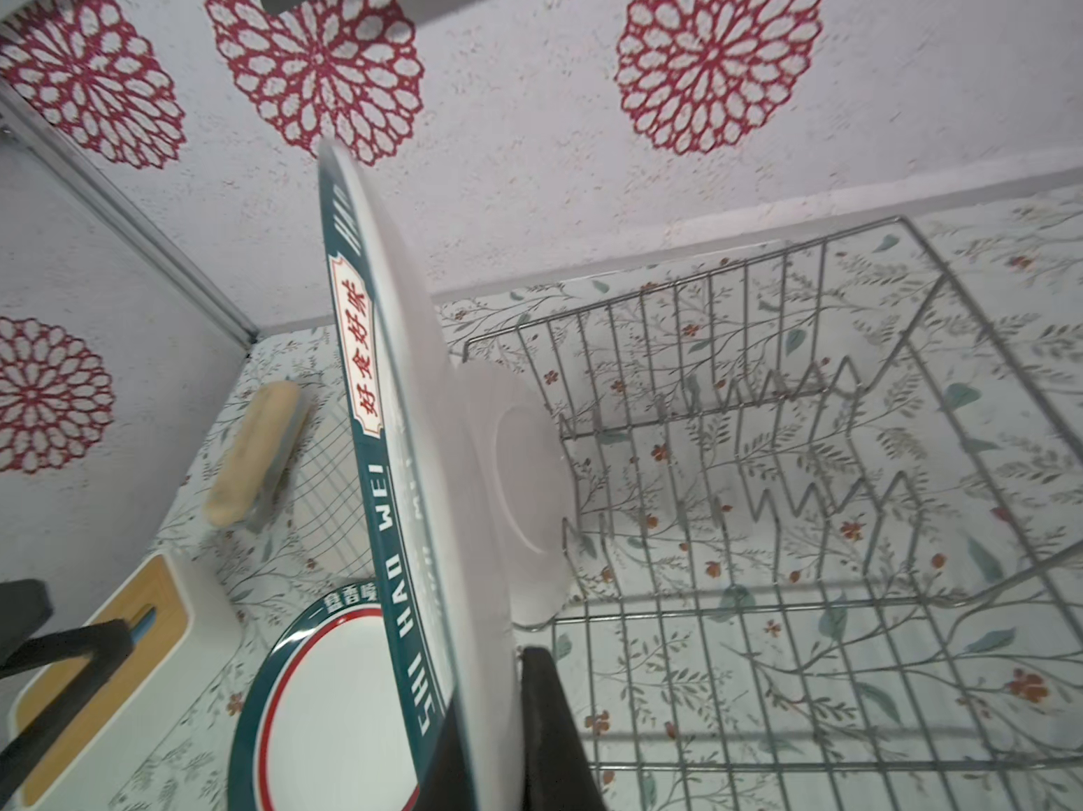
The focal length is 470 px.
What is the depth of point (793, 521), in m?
0.346
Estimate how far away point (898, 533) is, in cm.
32.0
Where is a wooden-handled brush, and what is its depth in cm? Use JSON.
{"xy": [258, 449], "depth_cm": 53.7}
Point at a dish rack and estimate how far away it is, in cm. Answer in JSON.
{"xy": [861, 654], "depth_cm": 29.2}
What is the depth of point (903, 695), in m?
0.276
